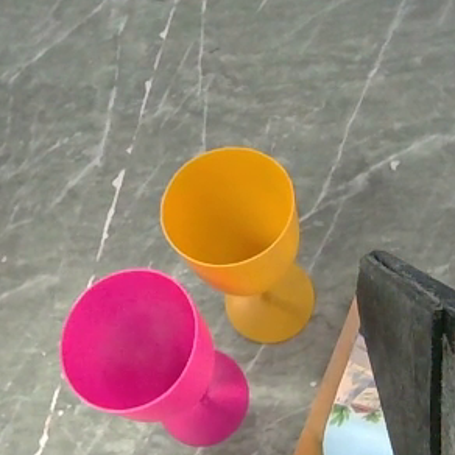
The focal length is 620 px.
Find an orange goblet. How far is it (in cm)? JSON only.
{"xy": [229, 206], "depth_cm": 43.0}
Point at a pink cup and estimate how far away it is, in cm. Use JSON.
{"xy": [144, 362], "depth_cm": 41.7}
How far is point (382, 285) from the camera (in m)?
0.13
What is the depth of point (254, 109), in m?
0.61
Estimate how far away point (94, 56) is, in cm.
71.1
